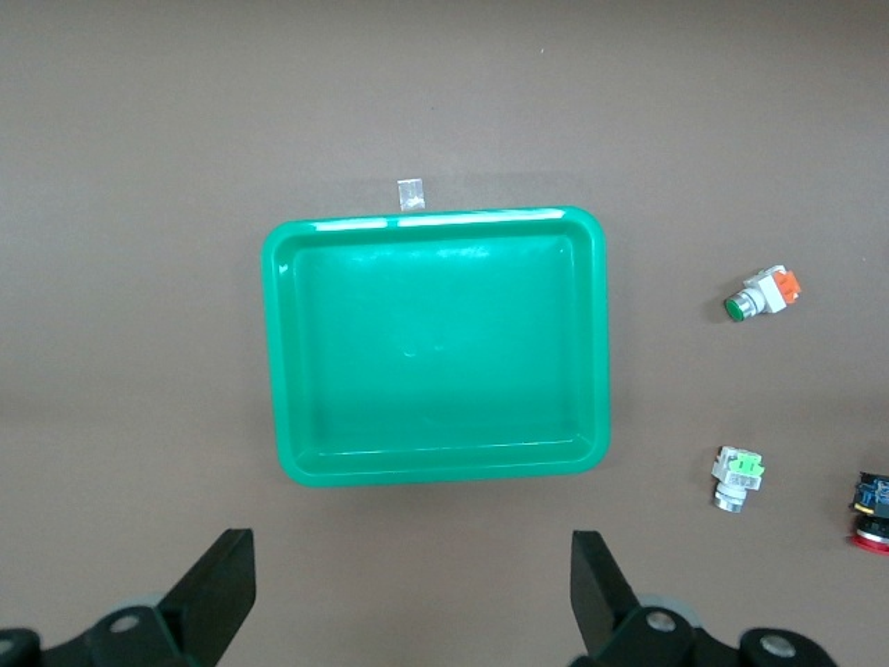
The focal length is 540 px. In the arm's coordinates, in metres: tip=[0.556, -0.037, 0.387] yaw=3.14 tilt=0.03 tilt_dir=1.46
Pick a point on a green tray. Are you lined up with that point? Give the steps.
Green tray: at (439, 339)
Going straight down, the gripper lands at: (440, 354)
Offset right in the image ≈ 0.000 m
Offset up in the image ≈ 0.016 m
Image right, in the arm's axes = (cos(yaw), sin(yaw)) = (cos(3.14), sin(3.14)) = (-1.000, 0.002)
Image up, in the arm's axes = (-sin(yaw), cos(yaw)) = (-0.002, -1.000)
Move = offset right × image right + offset up × image up = 0.000 × (-1.000, 0.002) + 0.016 × (-0.002, -1.000) = (0.000, -0.016) m
New position = tip + move = (0.556, -0.037) + (0.000, -0.016) = (0.556, -0.053) m
Length of the move = √(0.000² + (-0.016)²) = 0.016 m
Lined up (within 0.02 m)? 0.016 < 0.02, so yes
